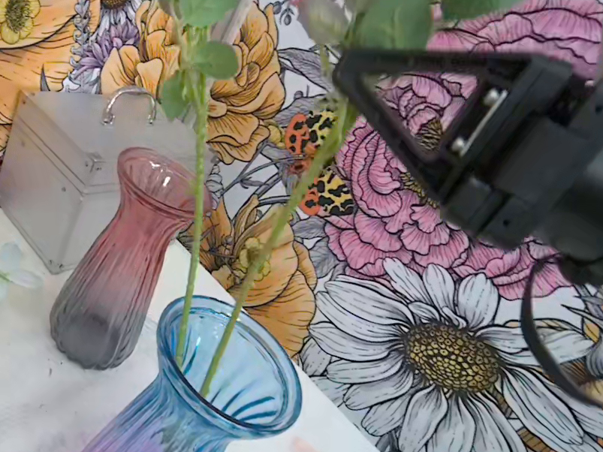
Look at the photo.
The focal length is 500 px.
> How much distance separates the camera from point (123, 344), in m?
0.515 m
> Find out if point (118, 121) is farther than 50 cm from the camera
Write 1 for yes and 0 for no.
1
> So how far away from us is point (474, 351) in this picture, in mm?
723 mm
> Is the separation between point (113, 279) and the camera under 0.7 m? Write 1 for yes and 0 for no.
1
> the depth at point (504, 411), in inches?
28.2 in
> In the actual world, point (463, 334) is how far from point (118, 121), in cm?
50.5 cm
